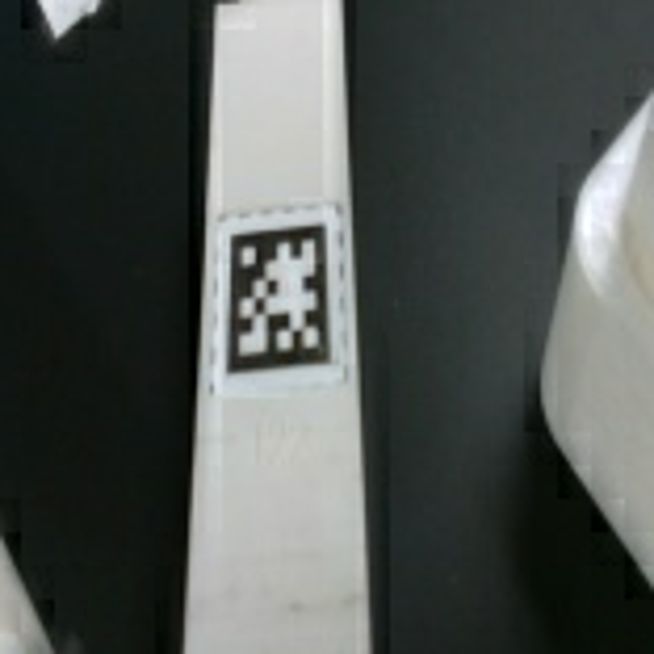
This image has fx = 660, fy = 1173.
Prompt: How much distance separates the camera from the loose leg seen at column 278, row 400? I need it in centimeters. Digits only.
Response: 12.0

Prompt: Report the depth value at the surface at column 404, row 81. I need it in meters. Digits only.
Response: 0.191

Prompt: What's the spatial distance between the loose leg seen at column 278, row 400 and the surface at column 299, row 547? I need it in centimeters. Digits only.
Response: 1.7

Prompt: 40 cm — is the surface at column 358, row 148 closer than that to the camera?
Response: Yes

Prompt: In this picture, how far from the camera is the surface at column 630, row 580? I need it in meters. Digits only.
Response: 0.137

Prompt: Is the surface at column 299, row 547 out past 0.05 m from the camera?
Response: Yes

